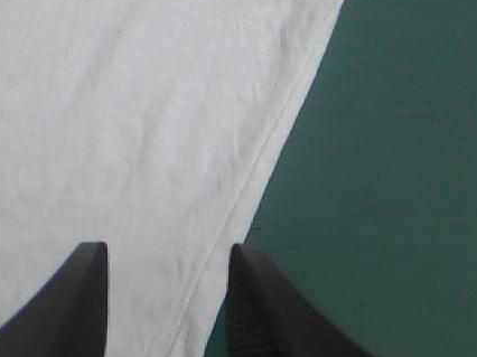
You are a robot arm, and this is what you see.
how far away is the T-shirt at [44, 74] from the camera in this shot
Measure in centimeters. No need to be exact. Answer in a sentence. Along the camera's viewing axis, the T-shirt at [44, 74] is 31 centimetres out.
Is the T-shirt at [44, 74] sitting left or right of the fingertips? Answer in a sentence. In this image, the T-shirt at [44, 74] sits on the gripper's left.
